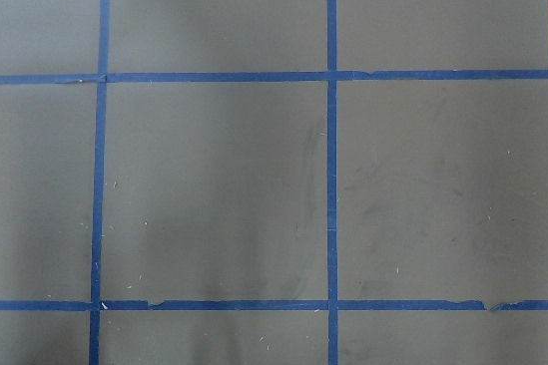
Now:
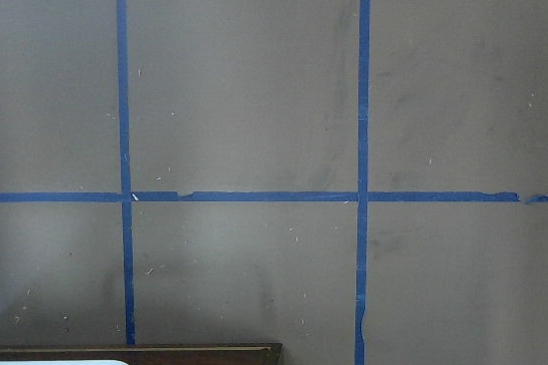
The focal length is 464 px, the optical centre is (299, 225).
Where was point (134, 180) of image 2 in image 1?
[104, 288]
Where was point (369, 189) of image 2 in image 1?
[339, 298]
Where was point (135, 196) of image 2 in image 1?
[104, 305]
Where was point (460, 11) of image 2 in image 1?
[420, 132]
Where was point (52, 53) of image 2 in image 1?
[29, 164]
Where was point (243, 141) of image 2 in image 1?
[214, 250]
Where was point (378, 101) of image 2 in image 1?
[346, 213]
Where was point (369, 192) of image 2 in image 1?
[339, 301]
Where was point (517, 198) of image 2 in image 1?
[483, 307]
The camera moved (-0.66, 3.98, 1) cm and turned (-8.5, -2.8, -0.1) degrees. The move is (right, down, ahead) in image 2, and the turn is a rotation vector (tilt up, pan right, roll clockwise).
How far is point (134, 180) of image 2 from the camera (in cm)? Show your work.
In image 1: (104, 288)
Lens distortion: small
With the camera's turn undone = (104, 288) rotated by (8.5, 2.8, 0.1) degrees = (132, 218)
Disparity in y = 218 - 180 = 38 px
Pixels from centre = 218 - 225 = -7 px
Depth = (focal length * move down - pixels from centre * move ahead) / disparity = (464 * 3.98 - (-7) * 1) / 38 = (1846.72 - (-7)) / 38 = 1853.72 / 38 = 48.8 cm
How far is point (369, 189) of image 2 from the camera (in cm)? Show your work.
In image 1: (339, 298)
Lens distortion: small
With the camera's turn undone = (339, 298) rotated by (8.5, 2.8, 0.1) degrees = (361, 229)
Disparity in y = 229 - 189 = 40 px
Pixels from centre = 229 - 225 = 4 px
Depth = (focal length * move down - pixels from centre * move ahead) / disparity = (464 * 3.98 - 4 * 1) / 40 = (1846.72 - 4) / 40 = 1842.72 / 40 = 46.1 cm
